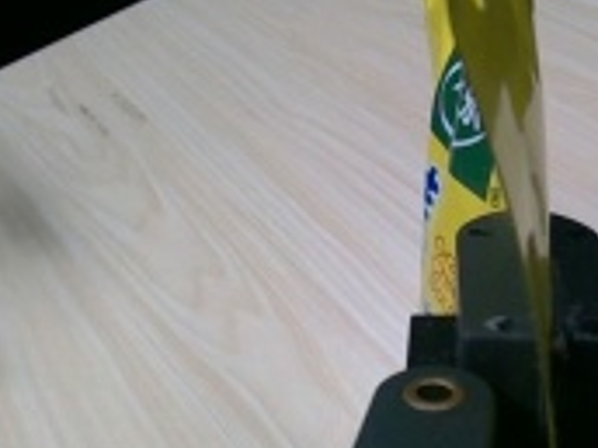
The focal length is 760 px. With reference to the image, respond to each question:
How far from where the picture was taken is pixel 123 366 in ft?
1.324

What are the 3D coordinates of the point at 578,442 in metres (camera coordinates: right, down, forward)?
(0.029, 0.023, 0.076)

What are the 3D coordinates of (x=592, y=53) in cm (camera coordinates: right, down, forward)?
(19.5, -11.4, 47.7)

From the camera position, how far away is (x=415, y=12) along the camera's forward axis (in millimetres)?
567

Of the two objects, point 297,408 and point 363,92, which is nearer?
point 297,408

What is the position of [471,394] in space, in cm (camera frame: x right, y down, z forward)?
(1.6, 1.6, 6.9)

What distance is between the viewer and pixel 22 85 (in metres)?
0.633

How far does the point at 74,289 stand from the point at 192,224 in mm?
73

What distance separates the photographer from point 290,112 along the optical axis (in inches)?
20.36

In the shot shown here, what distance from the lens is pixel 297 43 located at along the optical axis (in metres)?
0.576

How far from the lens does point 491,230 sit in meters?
0.104

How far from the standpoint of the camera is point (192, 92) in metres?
0.565

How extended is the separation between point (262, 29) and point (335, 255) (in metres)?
0.259

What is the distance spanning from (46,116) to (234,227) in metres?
0.215

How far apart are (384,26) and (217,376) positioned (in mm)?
306

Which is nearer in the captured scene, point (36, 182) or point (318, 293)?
point (318, 293)

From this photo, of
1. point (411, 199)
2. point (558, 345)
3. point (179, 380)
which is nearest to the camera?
point (558, 345)

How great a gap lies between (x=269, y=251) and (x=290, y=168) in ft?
0.226

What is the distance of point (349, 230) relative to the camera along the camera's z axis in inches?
16.70

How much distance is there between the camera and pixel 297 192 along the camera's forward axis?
0.460 metres

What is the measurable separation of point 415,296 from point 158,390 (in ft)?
0.436

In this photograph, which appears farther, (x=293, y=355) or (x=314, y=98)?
(x=314, y=98)

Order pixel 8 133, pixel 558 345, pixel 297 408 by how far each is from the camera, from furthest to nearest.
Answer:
pixel 8 133, pixel 297 408, pixel 558 345
